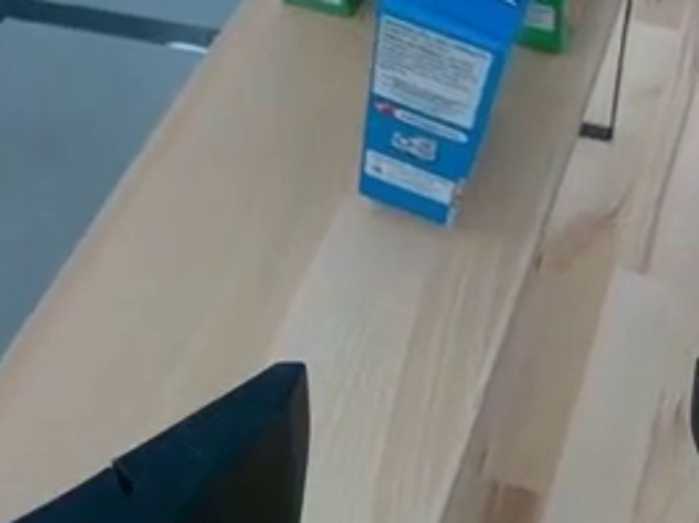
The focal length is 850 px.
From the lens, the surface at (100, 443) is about 13.2 in away.
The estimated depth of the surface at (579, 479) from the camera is 17.4 in.
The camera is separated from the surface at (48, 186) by 69.2 in.
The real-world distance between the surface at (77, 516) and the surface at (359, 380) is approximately 10.5 in.
